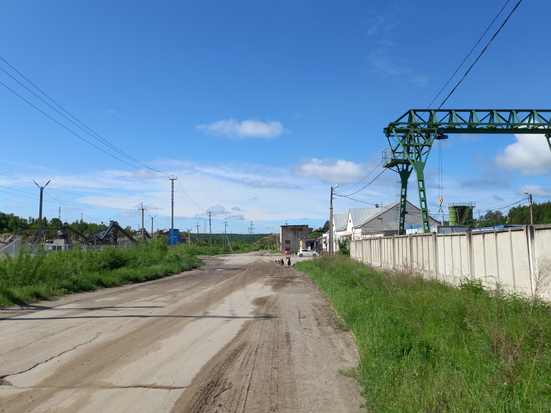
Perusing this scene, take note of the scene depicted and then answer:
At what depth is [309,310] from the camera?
44.6ft

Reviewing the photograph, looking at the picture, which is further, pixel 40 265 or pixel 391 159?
pixel 391 159

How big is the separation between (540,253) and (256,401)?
21.7 ft

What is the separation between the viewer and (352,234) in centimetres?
6944

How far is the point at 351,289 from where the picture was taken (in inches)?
568

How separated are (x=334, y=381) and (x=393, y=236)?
51.4 ft

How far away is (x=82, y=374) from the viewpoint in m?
6.20

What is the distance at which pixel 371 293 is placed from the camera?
12.4m

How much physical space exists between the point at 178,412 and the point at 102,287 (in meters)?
16.3

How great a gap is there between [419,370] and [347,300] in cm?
674

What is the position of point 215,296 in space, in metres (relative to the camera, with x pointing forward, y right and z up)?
(16.96, -2.54, -3.79)

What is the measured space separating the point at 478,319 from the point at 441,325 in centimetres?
68

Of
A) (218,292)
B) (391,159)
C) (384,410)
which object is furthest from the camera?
(391,159)

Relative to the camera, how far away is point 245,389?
584 cm

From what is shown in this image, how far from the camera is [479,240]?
11.2 metres

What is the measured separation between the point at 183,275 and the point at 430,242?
2157cm

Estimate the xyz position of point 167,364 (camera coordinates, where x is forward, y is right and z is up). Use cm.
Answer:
(685, -184, -268)

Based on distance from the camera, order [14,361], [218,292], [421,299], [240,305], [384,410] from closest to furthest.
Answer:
[384,410]
[14,361]
[421,299]
[240,305]
[218,292]

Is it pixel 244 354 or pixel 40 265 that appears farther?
pixel 40 265

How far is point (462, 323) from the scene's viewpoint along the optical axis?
7446 mm

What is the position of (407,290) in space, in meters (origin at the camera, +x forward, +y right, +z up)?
(11.30, 3.68, -2.33)

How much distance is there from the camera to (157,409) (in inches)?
196

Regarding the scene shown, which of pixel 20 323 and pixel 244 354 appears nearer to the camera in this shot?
pixel 244 354
